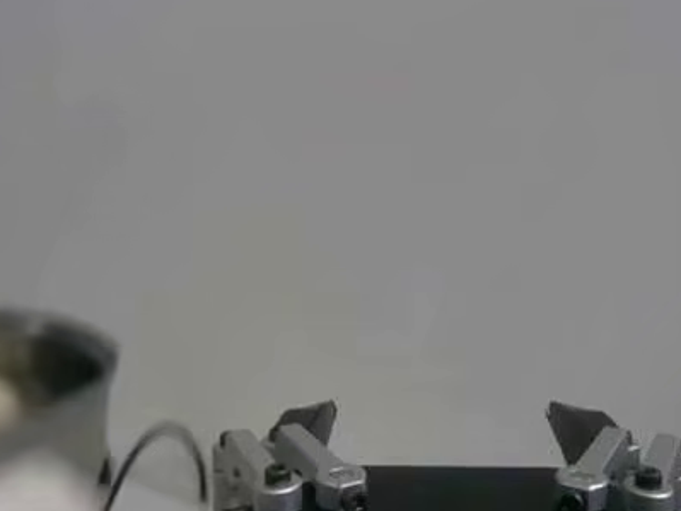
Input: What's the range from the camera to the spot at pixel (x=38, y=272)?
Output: Estimated at 0.710 m.
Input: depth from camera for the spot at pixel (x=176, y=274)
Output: The spot at pixel (x=176, y=274) sits about 0.617 m away.
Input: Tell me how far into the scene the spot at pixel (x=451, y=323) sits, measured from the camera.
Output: Looks like 0.479 m.
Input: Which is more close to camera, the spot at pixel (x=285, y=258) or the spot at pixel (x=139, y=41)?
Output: That would be the spot at pixel (x=285, y=258).
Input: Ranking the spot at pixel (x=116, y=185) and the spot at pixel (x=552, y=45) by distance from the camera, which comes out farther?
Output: I'd go with the spot at pixel (x=116, y=185).
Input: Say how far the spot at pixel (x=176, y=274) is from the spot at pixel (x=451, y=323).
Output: Close to 0.303 m.
